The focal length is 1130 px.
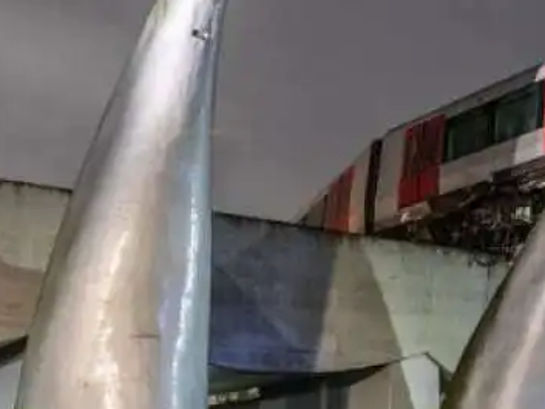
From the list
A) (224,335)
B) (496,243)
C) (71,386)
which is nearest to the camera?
(71,386)

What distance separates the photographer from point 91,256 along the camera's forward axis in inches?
503

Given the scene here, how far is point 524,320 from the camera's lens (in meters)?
13.6

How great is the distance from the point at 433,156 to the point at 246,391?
671cm

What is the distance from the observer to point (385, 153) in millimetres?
24229

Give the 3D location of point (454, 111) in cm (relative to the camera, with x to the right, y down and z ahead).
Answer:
(349, -177, 2144)

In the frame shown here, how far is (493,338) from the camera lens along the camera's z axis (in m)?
13.8

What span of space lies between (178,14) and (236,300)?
718 cm

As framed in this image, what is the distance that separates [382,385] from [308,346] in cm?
180

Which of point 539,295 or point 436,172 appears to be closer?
point 539,295

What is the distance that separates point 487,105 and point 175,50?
888 centimetres

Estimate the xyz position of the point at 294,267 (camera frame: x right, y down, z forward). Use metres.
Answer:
(0.39, 1.12, 19.97)

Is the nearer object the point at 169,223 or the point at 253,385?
the point at 169,223

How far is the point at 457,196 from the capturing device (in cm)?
2127

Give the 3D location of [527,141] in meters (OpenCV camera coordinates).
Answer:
(4.37, -1.09, 19.11)

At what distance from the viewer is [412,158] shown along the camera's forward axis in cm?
2300

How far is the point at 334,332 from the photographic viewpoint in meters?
20.3

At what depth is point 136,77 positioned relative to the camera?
13.3m

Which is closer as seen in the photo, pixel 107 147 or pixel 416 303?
pixel 107 147

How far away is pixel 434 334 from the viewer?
836 inches

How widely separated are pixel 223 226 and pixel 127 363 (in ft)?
23.6

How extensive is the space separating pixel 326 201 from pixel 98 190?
595 inches

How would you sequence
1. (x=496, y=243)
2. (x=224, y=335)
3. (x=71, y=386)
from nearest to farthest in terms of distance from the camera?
(x=71, y=386) < (x=224, y=335) < (x=496, y=243)
